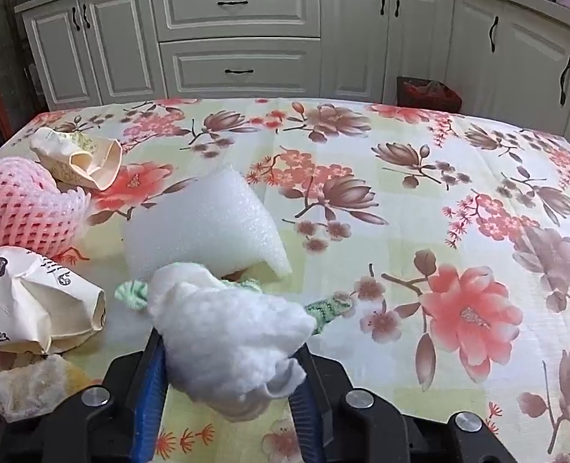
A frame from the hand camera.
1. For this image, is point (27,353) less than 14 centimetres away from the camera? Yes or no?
No.
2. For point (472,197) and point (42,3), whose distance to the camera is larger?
point (42,3)
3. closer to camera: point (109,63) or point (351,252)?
point (351,252)
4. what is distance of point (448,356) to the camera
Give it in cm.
19.3
